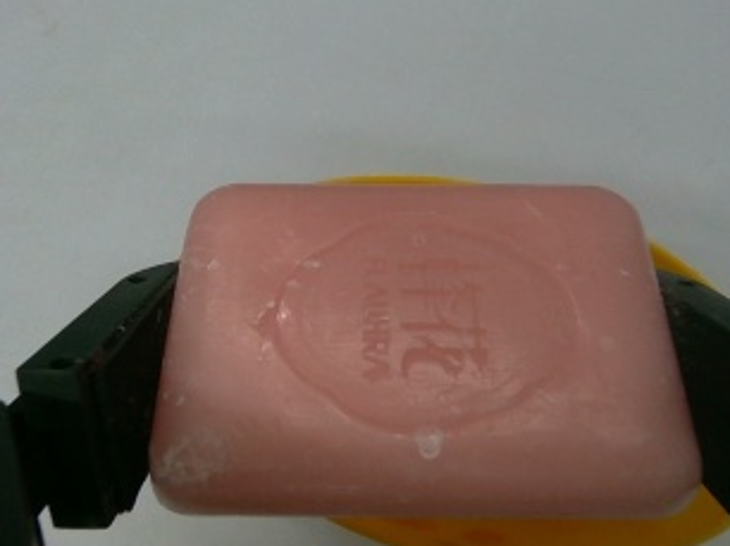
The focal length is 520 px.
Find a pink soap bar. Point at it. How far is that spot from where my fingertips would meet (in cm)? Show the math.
Where the fingertips would meet: at (400, 311), depth ~ 11.2 cm
Pink soap bar: at (421, 361), depth ~ 7.3 cm
Ahead = object depth - fingertip depth = 7.3 - 11.2 = -3.9 cm
Right of the fingertips ~ 0.0 cm
Down from the fingertips ~ 0.4 cm
Total distance = sqrt(ahead**2 + right**2 + down**2) = sqrt((-3.9)**2 + 0.0**2 + 0.4**2) = 3.9 cm
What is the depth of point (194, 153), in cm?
20.3
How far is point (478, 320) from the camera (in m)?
0.08
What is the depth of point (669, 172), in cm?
16.8
